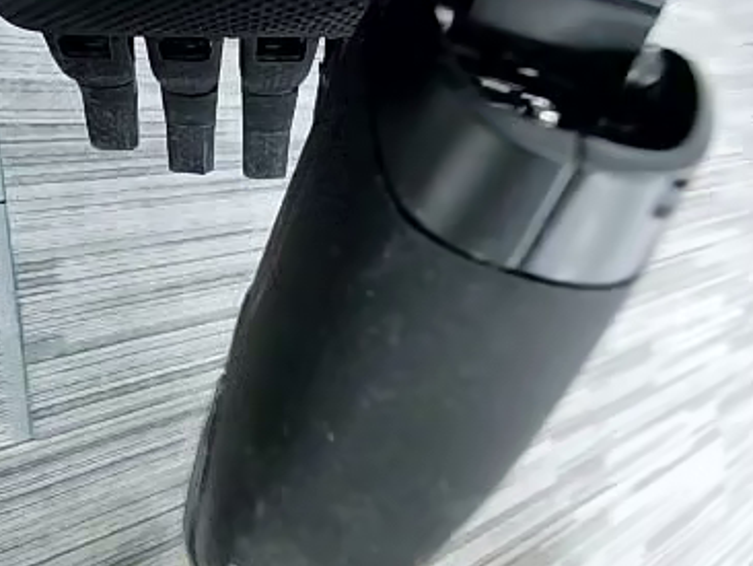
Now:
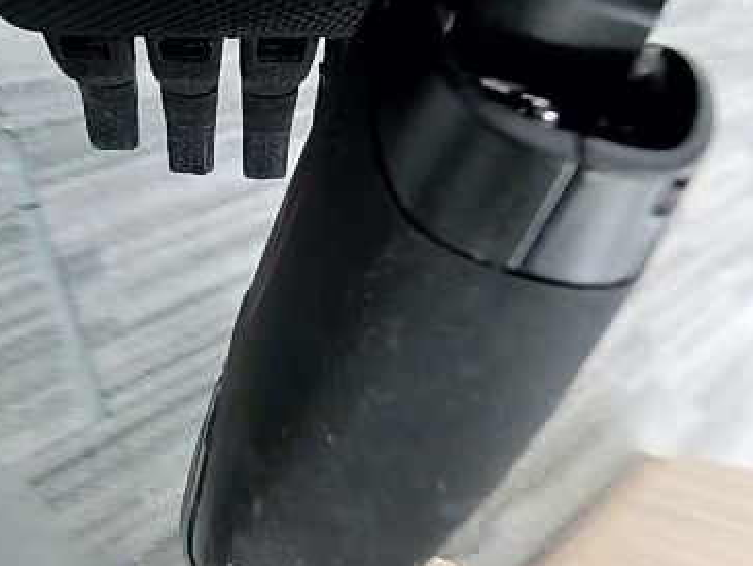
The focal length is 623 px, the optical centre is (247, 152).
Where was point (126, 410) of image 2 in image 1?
[55, 436]
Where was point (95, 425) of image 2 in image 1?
[19, 445]
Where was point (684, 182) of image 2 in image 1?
on the gripper
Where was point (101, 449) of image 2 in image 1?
[21, 472]
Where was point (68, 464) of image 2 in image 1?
out of view
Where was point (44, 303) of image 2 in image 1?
out of view
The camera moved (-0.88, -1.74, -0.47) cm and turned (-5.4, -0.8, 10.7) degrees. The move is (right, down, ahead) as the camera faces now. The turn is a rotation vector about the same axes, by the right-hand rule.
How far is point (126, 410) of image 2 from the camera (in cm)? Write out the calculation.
In image 1: (55, 436)
Lens distortion: small
With the camera's turn undone = (55, 436) rotated by (5.4, 0.8, -10.7) degrees = (120, 395)
Disparity in y = 395 - 410 = -15 px
Pixels from centre = 395 - 152 = 243 px
Depth = (focal length * move down - pixels from centre * move ahead) / disparity = (623 * (-1.74) - 243 * (-0.47)) / (-15) = (-1084.02 - (-114.21)) / (-15) = -969.81 / (-15) = 64.7 cm
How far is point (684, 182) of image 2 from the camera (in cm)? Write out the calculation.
In image 1: it moves with the camera, so can't triangulate
Estimated depth ~ 5.3 cm
